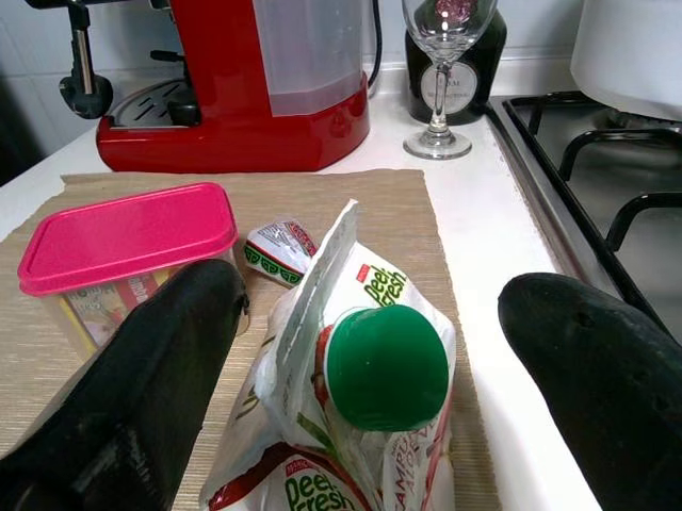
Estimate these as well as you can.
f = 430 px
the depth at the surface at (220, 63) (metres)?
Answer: 0.339 metres
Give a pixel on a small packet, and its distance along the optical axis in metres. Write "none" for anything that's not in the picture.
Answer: (275, 250), 0.241 metres
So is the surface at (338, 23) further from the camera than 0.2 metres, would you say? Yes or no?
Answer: yes
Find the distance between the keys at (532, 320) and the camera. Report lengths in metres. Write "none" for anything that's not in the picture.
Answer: none
